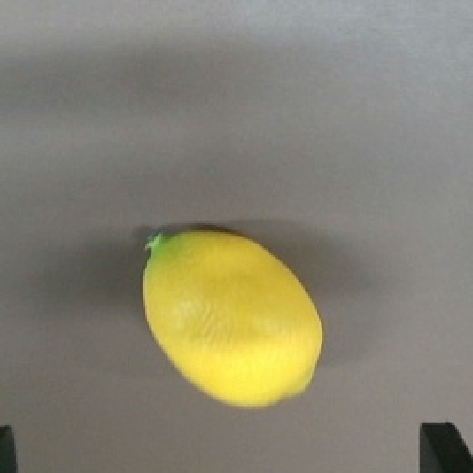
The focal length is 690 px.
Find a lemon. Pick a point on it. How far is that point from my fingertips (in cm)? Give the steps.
Where the fingertips would meet: pixel (219, 433), depth ≈ 16.4 cm
Lemon: pixel (231, 317), depth ≈ 26.7 cm
Ahead = object depth − fingertip depth = 26.7 − 16.4 = 10.3 cm
Right of the fingertips ≈ -0.2 cm
Down from the fingertips ≈ -0.7 cm
Distance = √(ahead² + right² + down²) = √(10.3² + (-0.2)² + (-0.7)²) = 10.3 cm
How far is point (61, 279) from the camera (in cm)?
30.6
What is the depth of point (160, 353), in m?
0.31
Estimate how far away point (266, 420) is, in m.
0.32
